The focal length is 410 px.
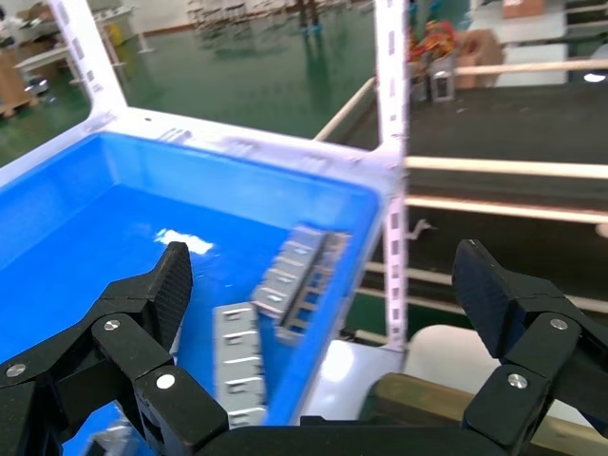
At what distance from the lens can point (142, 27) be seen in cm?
583.7

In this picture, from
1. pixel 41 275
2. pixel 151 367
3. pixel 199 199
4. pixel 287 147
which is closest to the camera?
pixel 151 367

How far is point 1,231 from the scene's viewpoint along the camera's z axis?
410 millimetres

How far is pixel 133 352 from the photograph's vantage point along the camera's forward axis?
0.092 m

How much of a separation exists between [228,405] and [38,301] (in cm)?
22.5

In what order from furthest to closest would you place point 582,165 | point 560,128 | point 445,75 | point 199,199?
point 445,75 > point 560,128 > point 582,165 > point 199,199

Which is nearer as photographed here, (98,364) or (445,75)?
(98,364)

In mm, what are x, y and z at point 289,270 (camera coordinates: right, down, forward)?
(-14, 40, 393)

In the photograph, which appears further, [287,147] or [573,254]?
[573,254]

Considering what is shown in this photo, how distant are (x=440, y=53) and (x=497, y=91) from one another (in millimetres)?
249

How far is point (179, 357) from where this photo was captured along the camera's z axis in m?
0.338

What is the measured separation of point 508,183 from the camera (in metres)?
0.994

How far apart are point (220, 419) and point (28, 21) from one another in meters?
5.485

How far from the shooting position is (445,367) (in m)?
0.644

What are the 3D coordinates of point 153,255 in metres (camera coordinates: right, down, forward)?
(-0.159, 0.029, 0.432)

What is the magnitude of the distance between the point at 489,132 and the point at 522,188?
29.4cm

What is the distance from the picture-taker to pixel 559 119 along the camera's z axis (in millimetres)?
1191

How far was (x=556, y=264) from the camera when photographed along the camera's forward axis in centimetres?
123.9

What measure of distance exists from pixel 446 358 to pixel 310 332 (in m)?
0.441

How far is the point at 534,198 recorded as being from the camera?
94.9cm

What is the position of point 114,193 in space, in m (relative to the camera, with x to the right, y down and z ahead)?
(-0.240, -0.044, 0.519)

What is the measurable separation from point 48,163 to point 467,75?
4.764 ft

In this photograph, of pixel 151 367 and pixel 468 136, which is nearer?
pixel 151 367
